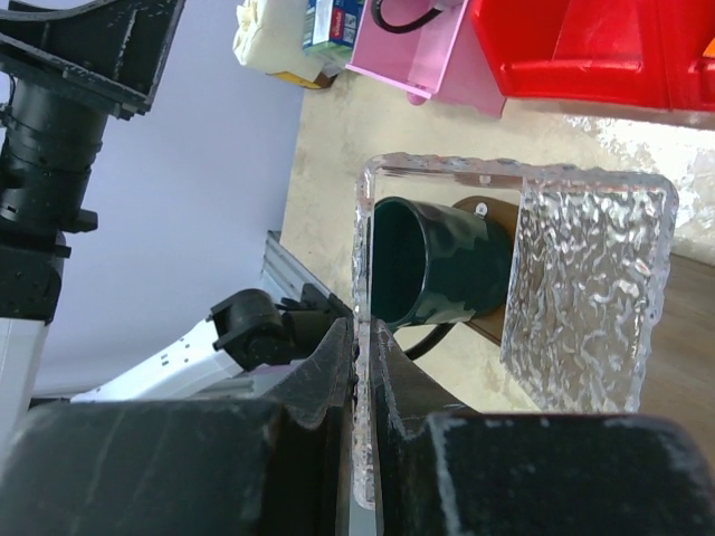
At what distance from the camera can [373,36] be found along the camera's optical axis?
0.423m

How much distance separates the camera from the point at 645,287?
13.2cm

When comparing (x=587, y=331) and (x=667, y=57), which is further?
(x=667, y=57)

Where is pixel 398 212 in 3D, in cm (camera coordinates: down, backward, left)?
(-4.4, -31.6, -2.3)

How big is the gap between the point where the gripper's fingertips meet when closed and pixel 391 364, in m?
0.050

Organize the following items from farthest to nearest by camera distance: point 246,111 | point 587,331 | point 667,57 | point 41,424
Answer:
point 246,111 → point 667,57 → point 587,331 → point 41,424

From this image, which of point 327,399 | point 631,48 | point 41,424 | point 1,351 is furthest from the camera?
point 1,351

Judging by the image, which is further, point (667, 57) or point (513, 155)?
point (513, 155)

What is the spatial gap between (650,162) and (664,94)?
0.049 meters

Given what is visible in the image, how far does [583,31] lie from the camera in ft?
0.968

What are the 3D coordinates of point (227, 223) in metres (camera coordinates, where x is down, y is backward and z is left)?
(-0.088, -0.761, 0.241)

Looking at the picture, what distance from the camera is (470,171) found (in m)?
0.120

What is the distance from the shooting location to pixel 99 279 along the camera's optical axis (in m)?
0.694

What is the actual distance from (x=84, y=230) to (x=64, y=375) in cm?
49.1

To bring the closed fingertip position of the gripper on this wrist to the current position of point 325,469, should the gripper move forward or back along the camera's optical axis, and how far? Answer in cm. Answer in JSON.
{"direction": "back", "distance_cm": 9.8}

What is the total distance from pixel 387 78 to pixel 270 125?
0.414 metres

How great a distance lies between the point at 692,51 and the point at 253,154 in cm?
64.5

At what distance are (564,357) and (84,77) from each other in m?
0.312

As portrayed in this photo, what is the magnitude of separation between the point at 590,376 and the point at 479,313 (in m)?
0.163

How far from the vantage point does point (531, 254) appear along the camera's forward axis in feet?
0.634

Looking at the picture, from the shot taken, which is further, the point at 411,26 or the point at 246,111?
the point at 246,111

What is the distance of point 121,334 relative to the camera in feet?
2.437

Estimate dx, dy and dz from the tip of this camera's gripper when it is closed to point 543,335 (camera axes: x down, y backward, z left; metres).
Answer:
(0.008, -0.034, -0.076)

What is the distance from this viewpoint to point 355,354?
123 millimetres

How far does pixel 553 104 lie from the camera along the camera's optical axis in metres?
0.318

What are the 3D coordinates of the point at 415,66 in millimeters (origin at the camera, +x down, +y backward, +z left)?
(-216, -453, -50)

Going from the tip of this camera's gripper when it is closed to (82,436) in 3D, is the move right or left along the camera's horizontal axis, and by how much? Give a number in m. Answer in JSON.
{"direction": "left", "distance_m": 0.019}
